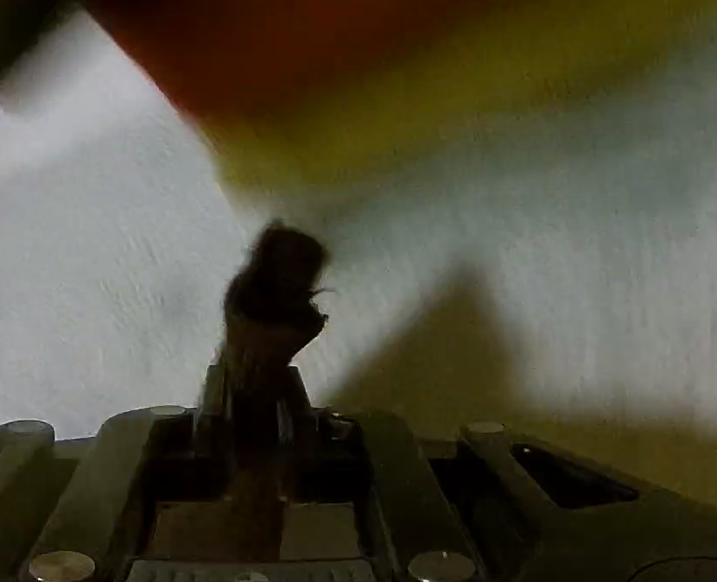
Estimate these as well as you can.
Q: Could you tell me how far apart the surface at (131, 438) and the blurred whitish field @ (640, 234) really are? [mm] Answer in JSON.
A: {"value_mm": 129}
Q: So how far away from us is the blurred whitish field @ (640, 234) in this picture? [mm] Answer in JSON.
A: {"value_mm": 152}
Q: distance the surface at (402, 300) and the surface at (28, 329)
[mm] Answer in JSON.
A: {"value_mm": 304}
